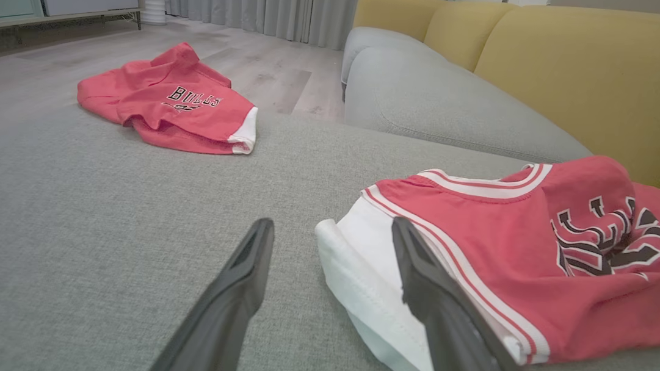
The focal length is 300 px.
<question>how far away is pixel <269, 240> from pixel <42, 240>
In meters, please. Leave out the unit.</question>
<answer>0.170</answer>
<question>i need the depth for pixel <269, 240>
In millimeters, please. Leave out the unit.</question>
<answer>96</answer>
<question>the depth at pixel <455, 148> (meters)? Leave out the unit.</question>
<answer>0.424</answer>
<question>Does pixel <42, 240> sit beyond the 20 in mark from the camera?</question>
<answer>no</answer>
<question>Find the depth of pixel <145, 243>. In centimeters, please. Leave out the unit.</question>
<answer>18.0</answer>
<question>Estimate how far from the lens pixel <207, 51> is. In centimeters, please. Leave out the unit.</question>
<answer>225.6</answer>
